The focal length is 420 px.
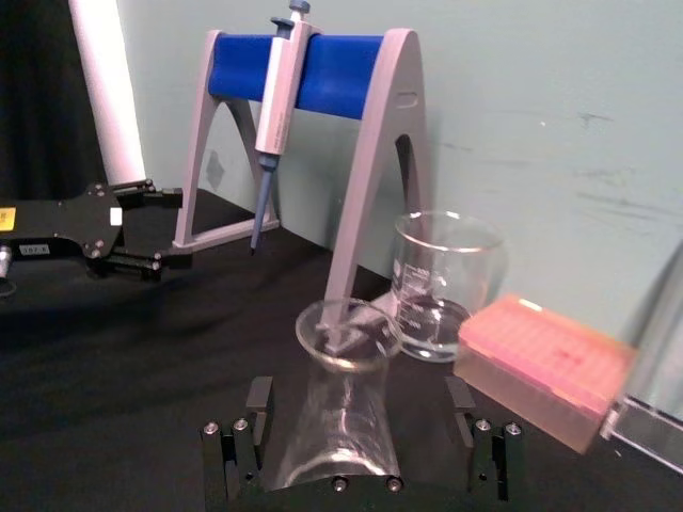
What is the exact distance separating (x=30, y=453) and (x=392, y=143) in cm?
34.9

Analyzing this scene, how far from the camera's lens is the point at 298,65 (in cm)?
38.6

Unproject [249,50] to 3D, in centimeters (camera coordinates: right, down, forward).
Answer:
(-9.8, -22.4, 45.4)

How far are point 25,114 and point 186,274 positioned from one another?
2.039 feet

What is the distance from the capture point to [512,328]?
1.163 feet

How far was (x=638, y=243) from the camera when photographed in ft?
1.072

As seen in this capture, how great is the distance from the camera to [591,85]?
0.320 meters

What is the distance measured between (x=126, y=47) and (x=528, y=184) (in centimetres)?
93.6

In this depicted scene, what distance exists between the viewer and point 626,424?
1.072 ft

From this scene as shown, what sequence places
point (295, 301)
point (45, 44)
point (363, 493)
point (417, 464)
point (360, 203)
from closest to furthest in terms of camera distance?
point (363, 493) → point (417, 464) → point (360, 203) → point (295, 301) → point (45, 44)

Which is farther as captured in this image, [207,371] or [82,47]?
[82,47]

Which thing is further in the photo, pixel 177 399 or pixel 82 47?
pixel 82 47

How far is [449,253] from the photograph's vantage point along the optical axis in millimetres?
338

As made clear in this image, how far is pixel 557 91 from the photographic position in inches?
13.34

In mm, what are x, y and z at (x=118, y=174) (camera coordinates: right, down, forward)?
(-541, -201, 1027)

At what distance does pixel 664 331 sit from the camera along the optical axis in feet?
1.079

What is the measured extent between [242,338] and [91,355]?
0.133 m

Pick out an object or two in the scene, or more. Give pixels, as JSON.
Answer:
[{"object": "flask", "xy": [344, 396]}]
